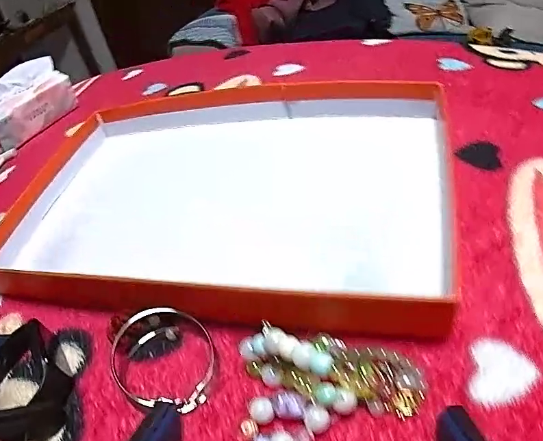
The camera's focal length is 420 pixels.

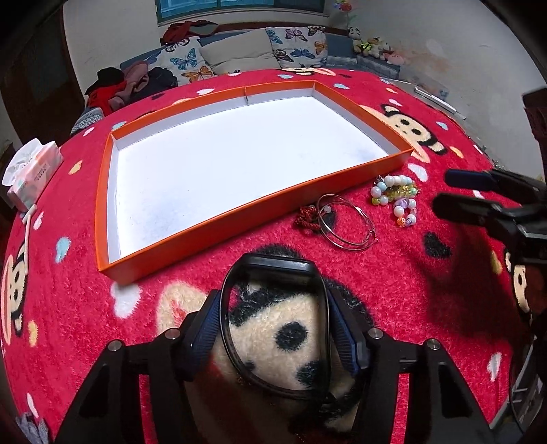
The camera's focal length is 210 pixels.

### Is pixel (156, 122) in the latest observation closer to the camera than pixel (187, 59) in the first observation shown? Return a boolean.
true

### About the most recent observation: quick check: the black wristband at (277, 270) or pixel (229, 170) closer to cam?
the black wristband at (277, 270)

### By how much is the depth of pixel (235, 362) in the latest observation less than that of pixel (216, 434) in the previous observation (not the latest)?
5.6 cm

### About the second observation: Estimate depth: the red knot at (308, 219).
about 14.7 cm

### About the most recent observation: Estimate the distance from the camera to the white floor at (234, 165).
about 18.2 cm

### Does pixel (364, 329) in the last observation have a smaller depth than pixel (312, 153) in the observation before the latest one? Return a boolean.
true

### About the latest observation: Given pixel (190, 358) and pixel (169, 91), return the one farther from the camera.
pixel (169, 91)

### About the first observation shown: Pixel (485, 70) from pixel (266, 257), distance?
about 29.0 cm

